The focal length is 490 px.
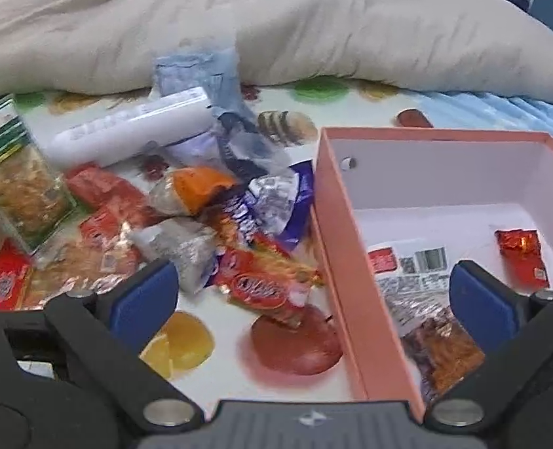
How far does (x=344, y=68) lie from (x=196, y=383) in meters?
0.573

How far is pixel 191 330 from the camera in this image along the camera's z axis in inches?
17.79

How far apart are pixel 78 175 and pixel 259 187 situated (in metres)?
0.209

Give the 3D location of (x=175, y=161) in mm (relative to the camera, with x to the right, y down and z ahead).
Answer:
(-131, -80, 624)

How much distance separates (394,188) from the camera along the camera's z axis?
57.9 centimetres

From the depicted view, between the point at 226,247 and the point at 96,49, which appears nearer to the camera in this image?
the point at 226,247

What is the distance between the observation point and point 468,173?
57.6 cm

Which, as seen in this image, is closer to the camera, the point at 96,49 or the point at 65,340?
the point at 65,340

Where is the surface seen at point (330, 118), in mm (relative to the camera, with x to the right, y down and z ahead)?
(82, -163, 737)

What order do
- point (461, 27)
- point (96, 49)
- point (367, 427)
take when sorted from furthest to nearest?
point (461, 27), point (96, 49), point (367, 427)

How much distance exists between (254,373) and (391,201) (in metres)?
0.282

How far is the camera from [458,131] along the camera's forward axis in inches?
21.06

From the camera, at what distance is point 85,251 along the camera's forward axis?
1.583 feet

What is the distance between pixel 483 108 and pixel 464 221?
1.032ft

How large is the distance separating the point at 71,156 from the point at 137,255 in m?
0.155

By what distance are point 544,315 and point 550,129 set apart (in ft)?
2.681

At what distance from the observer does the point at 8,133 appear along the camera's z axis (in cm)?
46.4

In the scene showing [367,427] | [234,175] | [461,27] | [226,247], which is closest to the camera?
[367,427]

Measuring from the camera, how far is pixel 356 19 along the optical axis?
770mm

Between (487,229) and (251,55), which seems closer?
(487,229)

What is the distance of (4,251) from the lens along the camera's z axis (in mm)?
471

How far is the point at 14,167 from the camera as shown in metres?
0.464

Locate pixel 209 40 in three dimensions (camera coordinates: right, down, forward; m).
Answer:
(-0.103, -0.268, 0.684)
